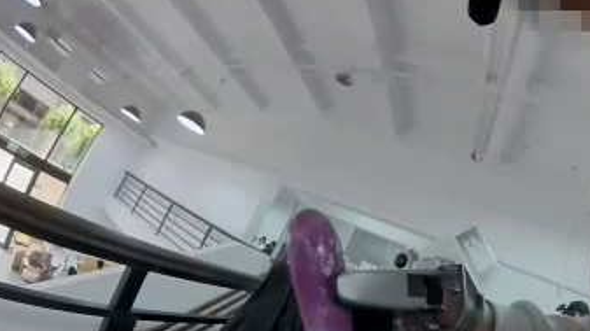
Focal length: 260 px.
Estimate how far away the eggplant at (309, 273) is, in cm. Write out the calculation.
Physical span ≈ 3.9 cm
Opposite edges: (291, 277), (341, 268)
Span in pixels = √((341 - 291)² + (277 - 268)²) = 51 px
Distance = focal length · physical span / span in pixels = 260 · 3.9 / 51 = 19.9 cm
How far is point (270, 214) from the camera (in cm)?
530.7
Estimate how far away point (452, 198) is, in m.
3.45
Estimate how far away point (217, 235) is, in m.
4.81
